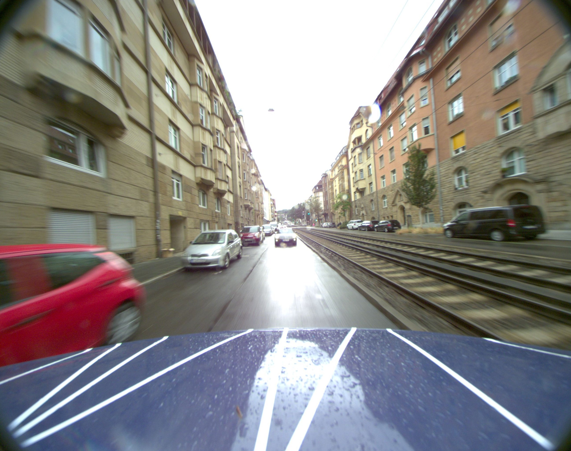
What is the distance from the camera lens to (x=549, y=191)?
40.1ft

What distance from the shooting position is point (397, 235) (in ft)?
65.6

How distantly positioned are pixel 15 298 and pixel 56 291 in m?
0.49

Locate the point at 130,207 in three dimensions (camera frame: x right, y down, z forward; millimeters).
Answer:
(-6849, -875, 8816)

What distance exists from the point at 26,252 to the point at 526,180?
78.9 ft

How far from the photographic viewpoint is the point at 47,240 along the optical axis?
580cm

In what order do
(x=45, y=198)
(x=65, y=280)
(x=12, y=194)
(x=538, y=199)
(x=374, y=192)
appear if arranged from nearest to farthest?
1. (x=65, y=280)
2. (x=12, y=194)
3. (x=45, y=198)
4. (x=538, y=199)
5. (x=374, y=192)

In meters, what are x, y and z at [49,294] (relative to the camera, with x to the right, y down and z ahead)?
(-2.52, 0.71, 2.13)

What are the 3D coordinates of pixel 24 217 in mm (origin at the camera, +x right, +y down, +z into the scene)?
(-6815, -266, 5217)

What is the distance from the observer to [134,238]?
8.99 meters

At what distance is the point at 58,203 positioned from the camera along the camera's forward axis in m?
6.01

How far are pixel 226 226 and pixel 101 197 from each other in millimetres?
15200

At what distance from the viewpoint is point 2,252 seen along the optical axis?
15.7ft

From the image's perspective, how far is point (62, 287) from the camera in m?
2.31

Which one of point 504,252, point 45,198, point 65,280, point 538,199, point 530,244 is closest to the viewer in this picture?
point 65,280

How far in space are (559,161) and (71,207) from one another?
77.5 feet

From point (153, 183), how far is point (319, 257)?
927cm

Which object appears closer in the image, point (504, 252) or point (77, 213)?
point (77, 213)

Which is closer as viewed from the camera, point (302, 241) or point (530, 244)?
point (530, 244)

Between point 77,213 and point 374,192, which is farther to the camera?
point 374,192

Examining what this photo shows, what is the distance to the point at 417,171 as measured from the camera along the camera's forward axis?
1817 cm

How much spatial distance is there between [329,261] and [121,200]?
912 centimetres

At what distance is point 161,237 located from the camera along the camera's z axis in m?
10.9
